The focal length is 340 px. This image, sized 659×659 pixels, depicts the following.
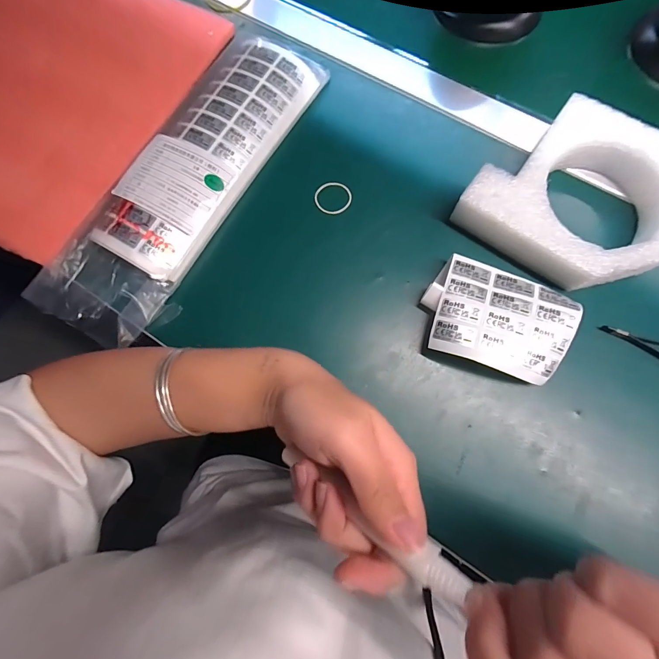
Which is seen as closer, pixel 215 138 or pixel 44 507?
pixel 44 507

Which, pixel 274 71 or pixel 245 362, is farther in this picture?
pixel 274 71

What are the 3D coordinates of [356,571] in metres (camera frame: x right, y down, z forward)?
(0.012, 0.105, 0.152)

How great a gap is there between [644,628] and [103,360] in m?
0.294

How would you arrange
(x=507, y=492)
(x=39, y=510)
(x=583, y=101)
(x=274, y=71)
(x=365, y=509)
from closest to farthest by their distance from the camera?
1. (x=365, y=509)
2. (x=39, y=510)
3. (x=507, y=492)
4. (x=583, y=101)
5. (x=274, y=71)

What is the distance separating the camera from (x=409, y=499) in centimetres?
16.7

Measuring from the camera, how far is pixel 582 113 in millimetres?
298

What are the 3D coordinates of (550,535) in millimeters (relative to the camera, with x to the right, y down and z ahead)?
(166, 154, 264)

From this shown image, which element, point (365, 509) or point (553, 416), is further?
point (553, 416)

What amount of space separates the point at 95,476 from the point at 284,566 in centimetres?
14.2

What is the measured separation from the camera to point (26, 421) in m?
0.208

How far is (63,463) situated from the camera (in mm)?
209

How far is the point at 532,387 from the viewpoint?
293 mm

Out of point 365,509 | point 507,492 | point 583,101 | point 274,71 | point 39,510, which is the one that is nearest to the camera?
point 365,509

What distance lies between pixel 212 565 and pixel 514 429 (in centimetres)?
24.2

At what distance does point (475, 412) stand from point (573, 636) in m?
0.194

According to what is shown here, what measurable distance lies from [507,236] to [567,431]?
0.168 meters

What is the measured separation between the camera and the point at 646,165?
11.34 inches

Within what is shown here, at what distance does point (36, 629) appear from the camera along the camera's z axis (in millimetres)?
153

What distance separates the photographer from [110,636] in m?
0.159

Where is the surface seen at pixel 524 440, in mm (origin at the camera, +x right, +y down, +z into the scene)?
(160, 91, 285)

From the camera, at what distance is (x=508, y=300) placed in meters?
0.276

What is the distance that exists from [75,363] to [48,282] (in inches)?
5.13
